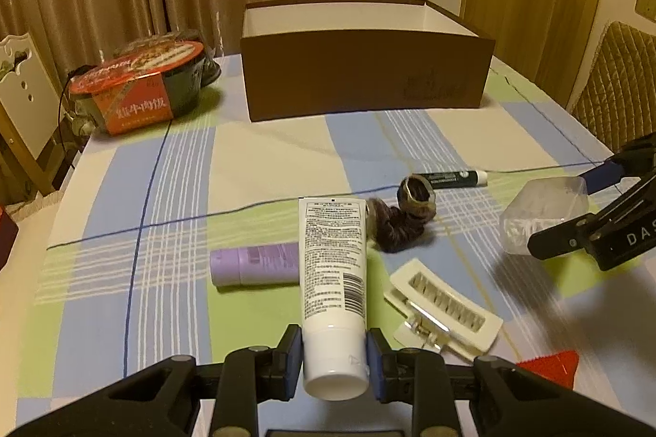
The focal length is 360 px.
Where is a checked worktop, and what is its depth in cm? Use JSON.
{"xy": [163, 192], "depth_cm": 35.1}
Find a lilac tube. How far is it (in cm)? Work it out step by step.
Location: (255, 263)
Edge pixels: (253, 246), (255, 286)
Size in pixels = √((255 − 253)² + (286 − 246)²) = 40 px
True size ≈ 3.1 cm
Depth = focal length × true size ÷ size in pixels = 360 × 3.1 ÷ 40 = 27.9 cm
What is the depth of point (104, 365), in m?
0.223
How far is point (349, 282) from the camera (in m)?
0.165
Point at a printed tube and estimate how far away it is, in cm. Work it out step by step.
Location: (332, 278)
Edge pixels: (302, 299), (365, 299)
Size in pixels = 365 − 302 = 63 px
True size ≈ 2.9 cm
Depth = focal length × true size ÷ size in pixels = 360 × 2.9 ÷ 63 = 16.6 cm
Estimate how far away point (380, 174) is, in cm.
37.1
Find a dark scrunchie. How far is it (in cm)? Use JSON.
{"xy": [403, 221], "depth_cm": 28.9}
